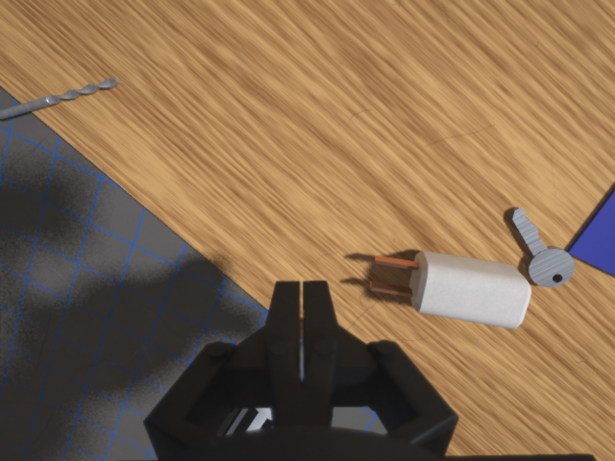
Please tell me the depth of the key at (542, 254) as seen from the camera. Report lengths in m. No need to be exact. 0.16 metres
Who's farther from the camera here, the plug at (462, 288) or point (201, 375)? the plug at (462, 288)
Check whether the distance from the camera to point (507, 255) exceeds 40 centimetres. no
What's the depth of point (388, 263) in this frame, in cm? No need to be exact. 16 centimetres
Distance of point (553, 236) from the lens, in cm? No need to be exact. 16 centimetres
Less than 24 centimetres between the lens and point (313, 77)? yes
